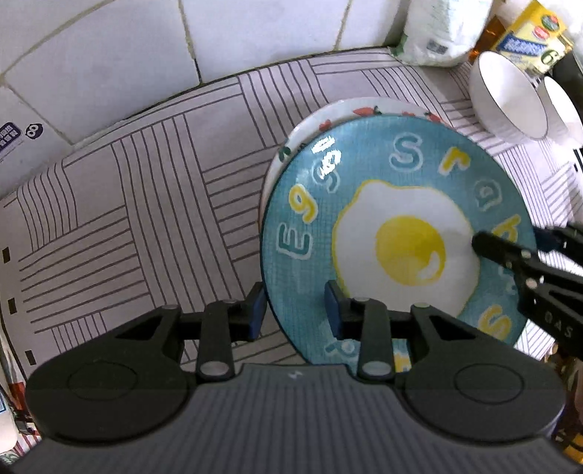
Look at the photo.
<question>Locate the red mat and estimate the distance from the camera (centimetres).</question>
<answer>I don't see a red mat.</answer>
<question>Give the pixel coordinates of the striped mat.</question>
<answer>x=142, y=203</answer>
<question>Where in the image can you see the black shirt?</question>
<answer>This image doesn't seem to have a black shirt in it.</answer>
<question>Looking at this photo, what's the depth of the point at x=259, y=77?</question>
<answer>It's about 23.2 centimeters away.</answer>
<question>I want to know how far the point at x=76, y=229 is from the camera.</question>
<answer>It's roughly 19.3 centimeters from the lens.</answer>
